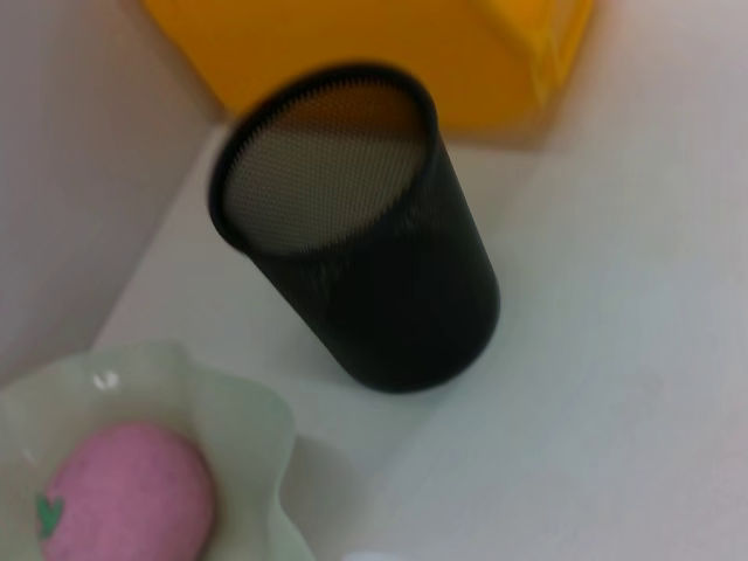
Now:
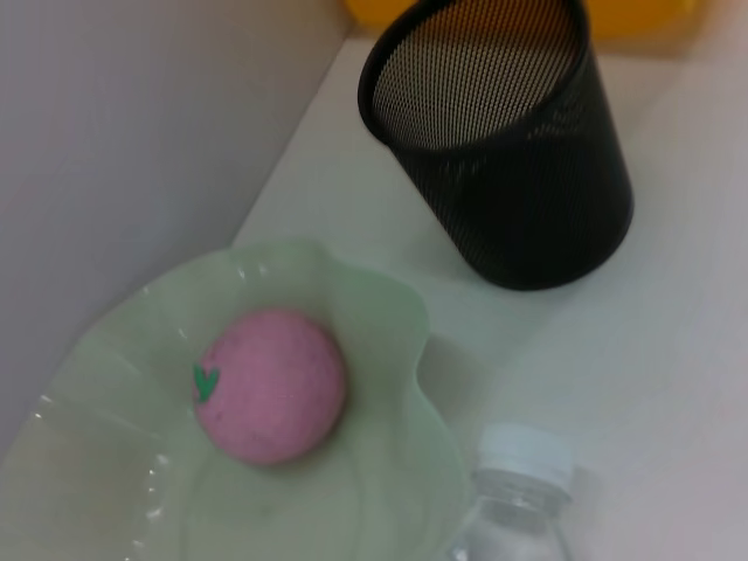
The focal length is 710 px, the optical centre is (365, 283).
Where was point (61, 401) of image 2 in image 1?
out of view
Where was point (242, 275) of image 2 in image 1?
[95, 385]
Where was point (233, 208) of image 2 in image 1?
[93, 306]
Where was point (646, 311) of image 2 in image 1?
[518, 407]
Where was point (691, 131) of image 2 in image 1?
[551, 224]
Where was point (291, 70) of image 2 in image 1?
[157, 160]
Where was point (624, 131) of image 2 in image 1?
[489, 224]
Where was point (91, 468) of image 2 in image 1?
out of view
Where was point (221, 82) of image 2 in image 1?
[77, 175]
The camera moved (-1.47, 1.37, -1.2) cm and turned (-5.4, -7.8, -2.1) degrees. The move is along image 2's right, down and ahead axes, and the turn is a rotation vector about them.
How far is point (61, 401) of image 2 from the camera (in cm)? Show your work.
Same point in image 1: out of view, so can't triangulate
Depth ≈ 32.4 cm
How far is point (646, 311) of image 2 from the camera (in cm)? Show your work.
Same point in image 1: (518, 407)
Lens distortion: small
Without the rotation = (518, 407) rotated by (5.4, 7.8, 2.1) degrees = (617, 350)
Shift in y = 350 - 311 = 39 px
Pixels from centre = 350 - 283 = 67 px
Depth = (focal length * move down - pixels from centre * move ahead) / shift = (710 * 1.37 - 67 * (-1.2)) / 39 = (972.7 - (-80.4)) / 39 = 1053.1 / 39 = 27.0 cm
